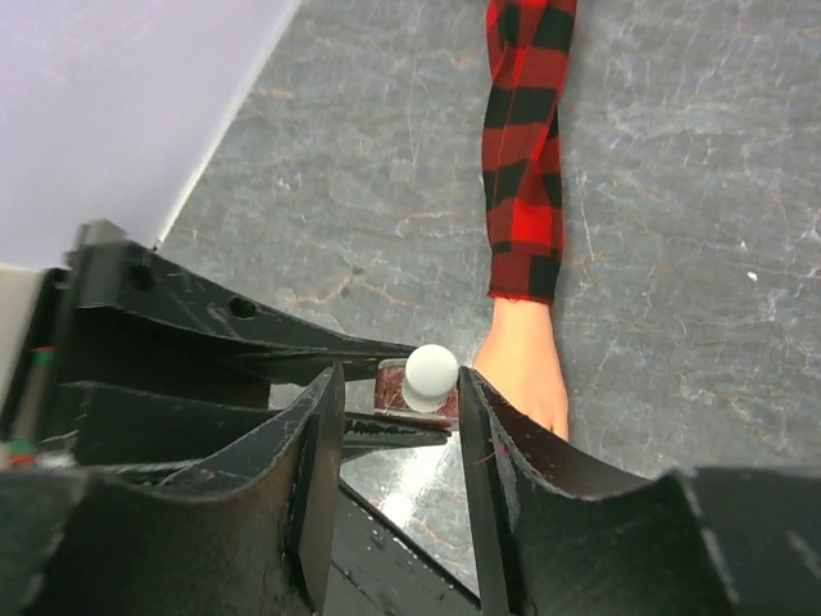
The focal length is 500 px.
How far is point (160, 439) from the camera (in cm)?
13.6
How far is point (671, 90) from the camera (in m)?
0.45
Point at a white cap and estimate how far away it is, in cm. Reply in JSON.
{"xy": [431, 366], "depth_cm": 14.6}
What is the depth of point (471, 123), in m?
0.52
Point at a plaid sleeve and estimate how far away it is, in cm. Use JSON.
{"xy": [529, 31], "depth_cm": 45.6}
